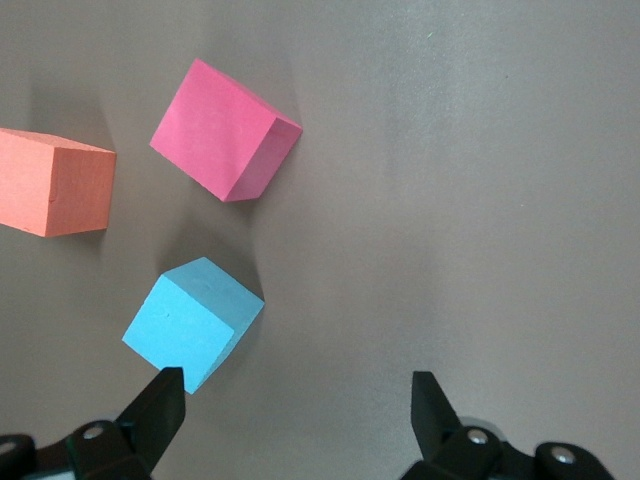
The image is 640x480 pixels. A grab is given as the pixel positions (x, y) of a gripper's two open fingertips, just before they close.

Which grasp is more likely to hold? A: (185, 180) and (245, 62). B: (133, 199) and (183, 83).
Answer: A

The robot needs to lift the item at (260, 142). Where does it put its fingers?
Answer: [[199, 187], [261, 77]]

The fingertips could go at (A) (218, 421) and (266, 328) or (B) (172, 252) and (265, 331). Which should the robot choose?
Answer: B

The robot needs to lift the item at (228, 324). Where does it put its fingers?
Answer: [[176, 365], [228, 272]]

